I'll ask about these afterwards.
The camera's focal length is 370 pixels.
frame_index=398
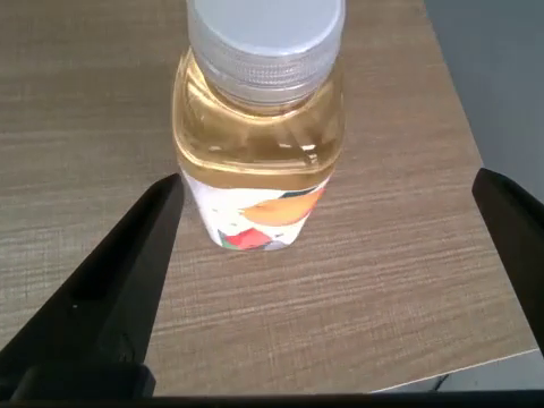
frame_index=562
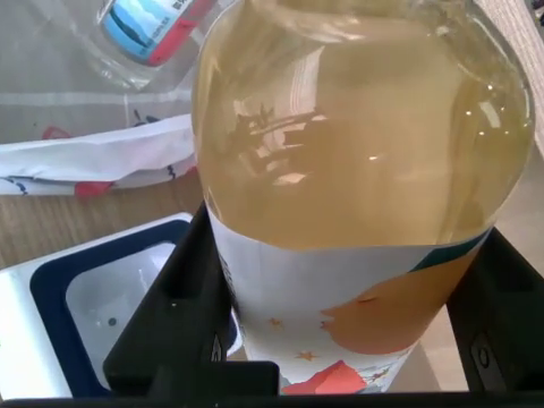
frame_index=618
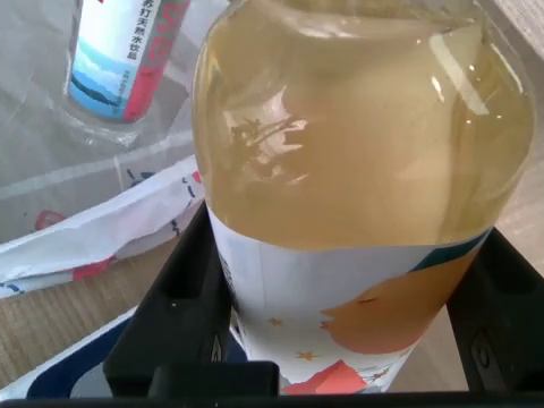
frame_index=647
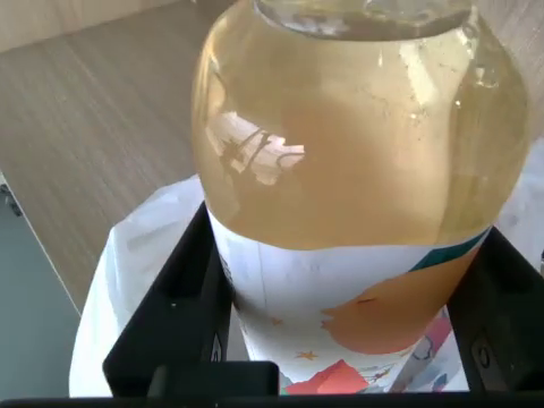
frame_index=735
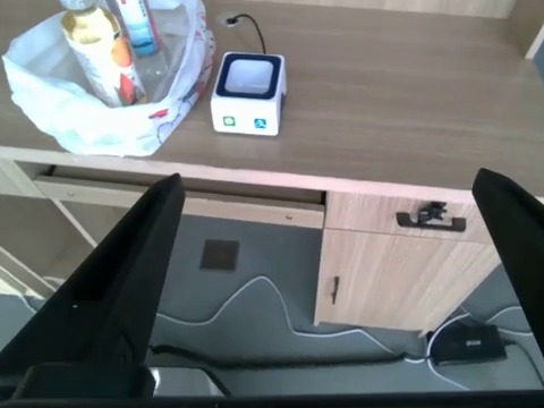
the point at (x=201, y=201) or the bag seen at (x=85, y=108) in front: The bag seen at (x=85, y=108)
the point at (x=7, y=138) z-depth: 53.5 centimeters
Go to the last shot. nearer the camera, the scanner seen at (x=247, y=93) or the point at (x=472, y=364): The scanner seen at (x=247, y=93)
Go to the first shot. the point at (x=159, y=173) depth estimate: 25.6 centimeters
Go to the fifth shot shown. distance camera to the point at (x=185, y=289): 117.4 centimeters
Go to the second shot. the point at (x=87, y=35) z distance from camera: 31.0 centimeters
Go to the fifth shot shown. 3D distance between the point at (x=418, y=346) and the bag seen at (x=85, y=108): 105.3 centimeters
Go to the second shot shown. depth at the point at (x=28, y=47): 28.5 centimeters
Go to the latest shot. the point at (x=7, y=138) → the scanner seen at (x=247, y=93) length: 33.9 centimeters
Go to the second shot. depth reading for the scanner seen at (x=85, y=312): 21.7 centimeters
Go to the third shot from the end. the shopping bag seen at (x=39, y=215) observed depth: 27.5 centimeters
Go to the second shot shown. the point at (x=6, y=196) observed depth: 23.6 centimeters
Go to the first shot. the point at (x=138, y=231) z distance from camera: 10.0 centimeters
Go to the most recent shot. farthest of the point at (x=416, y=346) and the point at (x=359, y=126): The point at (x=416, y=346)
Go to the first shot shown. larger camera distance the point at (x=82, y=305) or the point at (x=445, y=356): The point at (x=445, y=356)
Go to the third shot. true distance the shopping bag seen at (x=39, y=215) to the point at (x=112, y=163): 6.6 centimeters
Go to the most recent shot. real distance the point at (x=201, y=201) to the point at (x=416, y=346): 85.2 centimeters
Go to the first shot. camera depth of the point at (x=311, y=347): 23.2 centimeters
